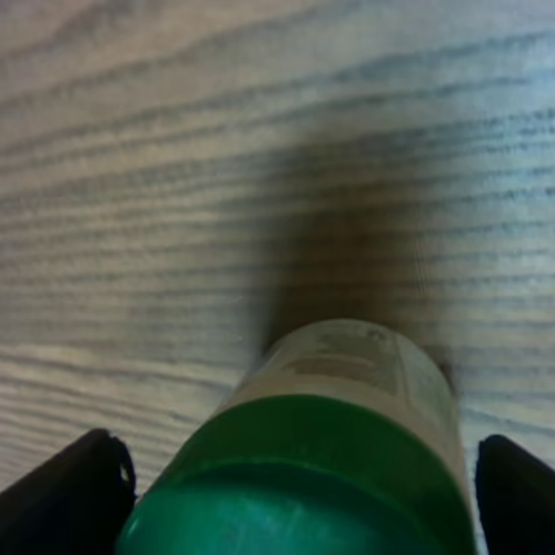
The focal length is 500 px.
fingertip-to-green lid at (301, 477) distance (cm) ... 2
